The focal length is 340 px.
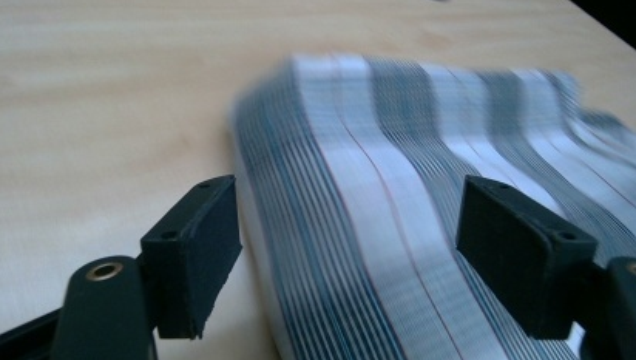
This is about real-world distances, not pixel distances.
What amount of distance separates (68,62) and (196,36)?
7.8 cm

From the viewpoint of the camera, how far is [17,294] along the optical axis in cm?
12.3

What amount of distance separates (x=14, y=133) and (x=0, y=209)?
0.136 ft

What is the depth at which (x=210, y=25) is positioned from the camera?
239 mm

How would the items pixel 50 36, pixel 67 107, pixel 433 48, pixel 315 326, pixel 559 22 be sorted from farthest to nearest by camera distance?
pixel 559 22
pixel 433 48
pixel 50 36
pixel 67 107
pixel 315 326

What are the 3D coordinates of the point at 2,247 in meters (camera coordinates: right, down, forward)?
(-0.124, 0.027, 0.130)

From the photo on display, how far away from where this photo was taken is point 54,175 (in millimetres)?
151

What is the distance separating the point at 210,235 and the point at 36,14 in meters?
0.22

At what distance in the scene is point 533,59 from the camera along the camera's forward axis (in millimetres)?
339

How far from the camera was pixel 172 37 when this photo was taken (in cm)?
22.2

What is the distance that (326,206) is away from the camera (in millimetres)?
135

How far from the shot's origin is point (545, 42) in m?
0.37

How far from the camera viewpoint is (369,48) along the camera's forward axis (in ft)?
0.90

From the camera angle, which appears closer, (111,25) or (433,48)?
(111,25)

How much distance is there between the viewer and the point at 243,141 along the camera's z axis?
0.547 ft

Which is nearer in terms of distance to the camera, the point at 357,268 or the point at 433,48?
the point at 357,268

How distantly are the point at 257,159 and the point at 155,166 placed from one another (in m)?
0.05

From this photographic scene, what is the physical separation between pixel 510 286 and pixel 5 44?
0.26m

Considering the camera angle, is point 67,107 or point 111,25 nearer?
point 67,107

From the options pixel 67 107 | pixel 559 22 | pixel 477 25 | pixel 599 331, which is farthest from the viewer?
pixel 559 22

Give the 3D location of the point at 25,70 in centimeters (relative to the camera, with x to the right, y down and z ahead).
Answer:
(-15.8, -5.9, 17.8)

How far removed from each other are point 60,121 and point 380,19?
0.26 m

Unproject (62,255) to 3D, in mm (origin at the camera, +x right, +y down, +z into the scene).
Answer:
(-103, 31, 133)
